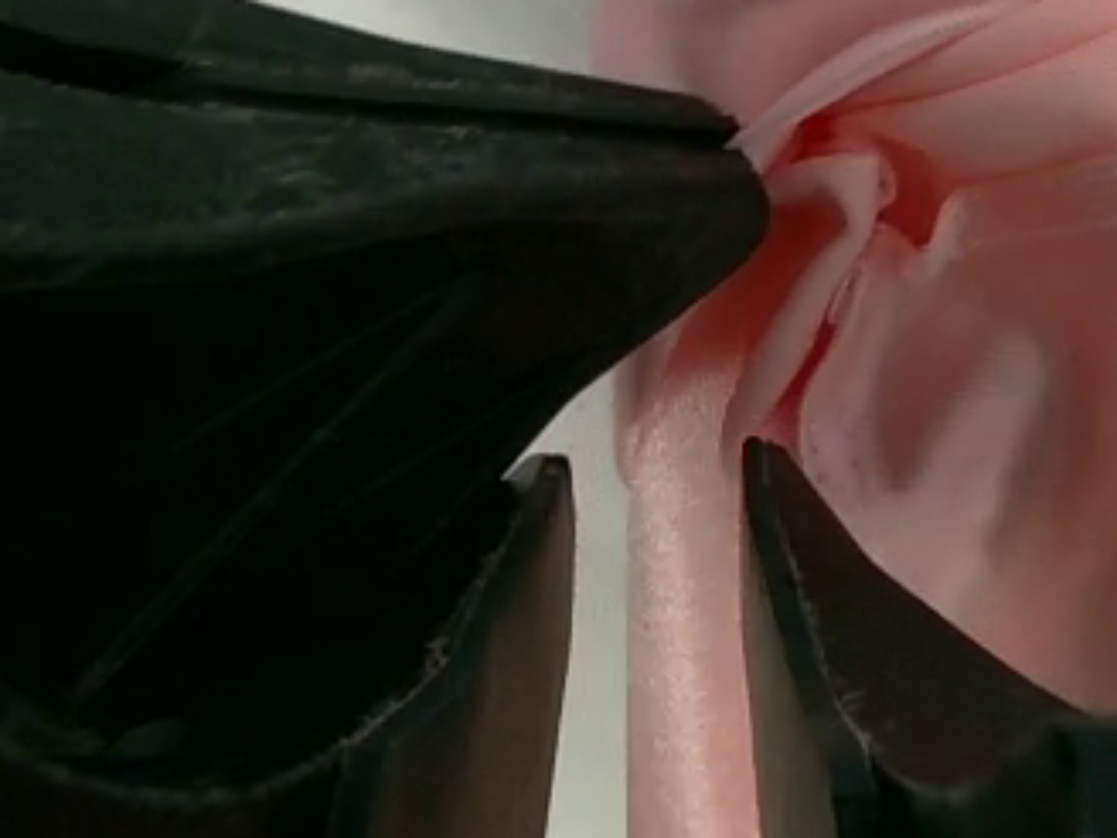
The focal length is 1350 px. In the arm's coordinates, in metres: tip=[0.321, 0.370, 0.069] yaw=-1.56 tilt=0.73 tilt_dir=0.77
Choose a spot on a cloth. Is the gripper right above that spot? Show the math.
Cloth: at (1030, 318)
Going straight down, the gripper lands at: (712, 433)
Gap right in the picture ≈ 0.033 m
Gap up in the picture ≈ 0.017 m
Picture right, in the arm's axes = (cos(yaw), sin(yaw)) = (cos(-1.56), sin(-1.56)) = (0.011, -1.000)
Picture up, in the arm's axes = (-sin(yaw), cos(yaw)) = (1.000, 0.011)
Move = gap right × picture right + gap up × picture up = 0.033 × (0.011, -1.000) + 0.017 × (1.000, 0.011) = (0.017, -0.033) m
Target = tip + move = (0.321, 0.370) + (0.017, -0.033) = (0.338, 0.337) m
Length of the move = √(0.017² + (-0.033)²) = 0.037 m
Lined up (within 0.02 m)? 0.037 ≥ 0.02, so no
